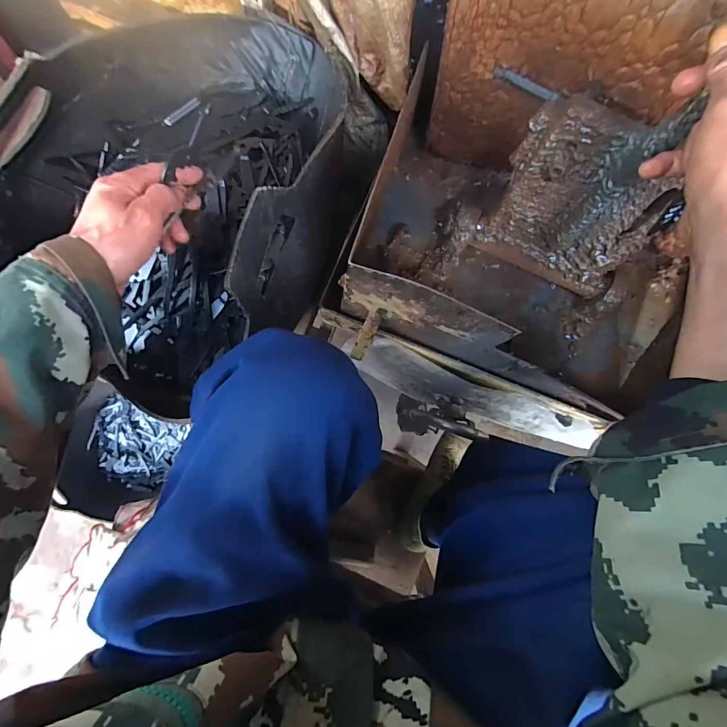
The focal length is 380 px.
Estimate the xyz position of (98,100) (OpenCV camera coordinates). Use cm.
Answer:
(-29.5, -29.2, 42.4)

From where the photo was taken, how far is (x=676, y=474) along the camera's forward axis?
203 mm

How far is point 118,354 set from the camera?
30.8 centimetres

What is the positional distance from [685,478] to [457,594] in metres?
0.210

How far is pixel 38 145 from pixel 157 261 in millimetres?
160

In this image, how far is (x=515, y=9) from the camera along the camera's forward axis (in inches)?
12.34

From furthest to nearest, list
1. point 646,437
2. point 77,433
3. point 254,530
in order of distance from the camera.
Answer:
point 77,433, point 254,530, point 646,437

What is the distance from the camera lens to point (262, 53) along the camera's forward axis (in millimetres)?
445

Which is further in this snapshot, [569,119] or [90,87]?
[90,87]

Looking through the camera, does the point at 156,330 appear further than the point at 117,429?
No

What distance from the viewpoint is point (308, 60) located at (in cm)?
44.6

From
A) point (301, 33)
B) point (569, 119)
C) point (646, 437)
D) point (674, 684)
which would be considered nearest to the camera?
point (674, 684)

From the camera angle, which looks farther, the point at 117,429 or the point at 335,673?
the point at 117,429

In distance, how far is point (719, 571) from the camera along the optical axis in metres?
0.180

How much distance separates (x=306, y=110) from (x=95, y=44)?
0.219 metres

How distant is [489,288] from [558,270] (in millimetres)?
85

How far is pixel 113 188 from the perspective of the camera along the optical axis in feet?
0.995

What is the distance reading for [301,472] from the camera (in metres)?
0.255

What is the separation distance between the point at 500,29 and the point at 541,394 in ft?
1.179

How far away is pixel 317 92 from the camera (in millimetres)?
466

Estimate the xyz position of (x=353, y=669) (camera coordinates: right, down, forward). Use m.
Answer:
(-0.007, 0.218, 0.271)

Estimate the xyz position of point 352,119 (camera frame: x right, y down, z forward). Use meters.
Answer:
(-0.015, -0.325, 0.506)

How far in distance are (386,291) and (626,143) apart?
245 mm
